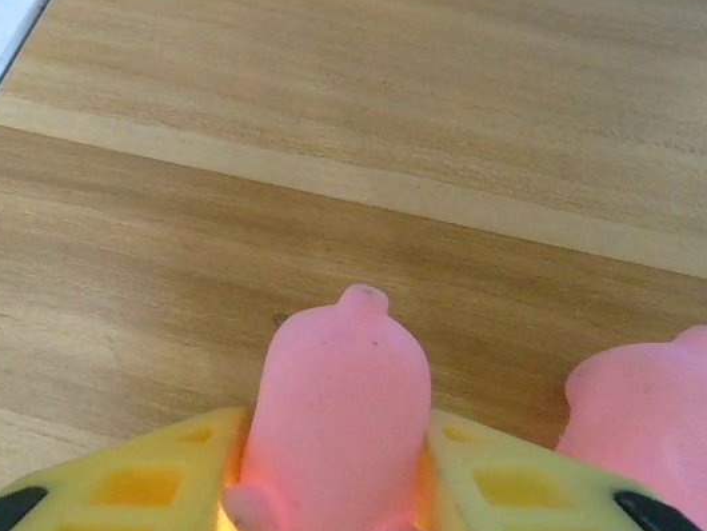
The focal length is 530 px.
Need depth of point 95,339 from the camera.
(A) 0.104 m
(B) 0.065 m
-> A
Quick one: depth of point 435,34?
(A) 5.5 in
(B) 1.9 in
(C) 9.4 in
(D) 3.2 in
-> A
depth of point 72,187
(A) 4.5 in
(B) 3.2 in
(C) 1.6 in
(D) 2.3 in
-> A
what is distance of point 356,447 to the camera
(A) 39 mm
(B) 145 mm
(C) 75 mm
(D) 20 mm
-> C
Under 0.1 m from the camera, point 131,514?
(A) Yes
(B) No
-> A
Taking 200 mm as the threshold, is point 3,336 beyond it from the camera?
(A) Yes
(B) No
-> B
